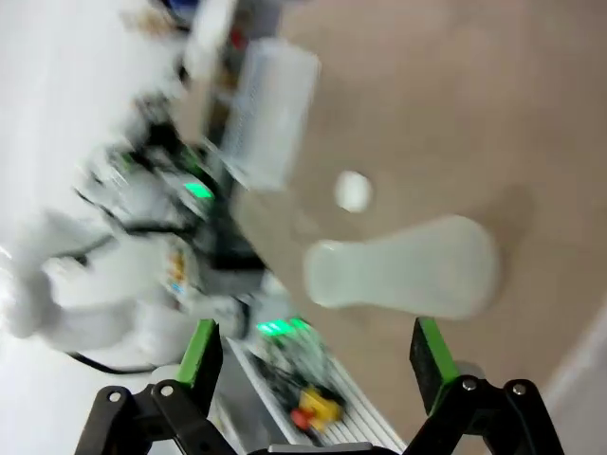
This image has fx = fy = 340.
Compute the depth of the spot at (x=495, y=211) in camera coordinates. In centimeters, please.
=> Roughly 29.5 centimeters.
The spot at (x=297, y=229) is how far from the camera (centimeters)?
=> The camera is 62.0 centimeters from the spot at (x=297, y=229).
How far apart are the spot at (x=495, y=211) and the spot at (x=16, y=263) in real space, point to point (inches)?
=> About 32.4 inches, straight-line.
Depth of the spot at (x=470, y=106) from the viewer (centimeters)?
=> 31.6 centimeters from the camera.
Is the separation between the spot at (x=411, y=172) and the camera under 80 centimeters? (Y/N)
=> Y
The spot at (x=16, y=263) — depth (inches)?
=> Depth: 20.9 inches.
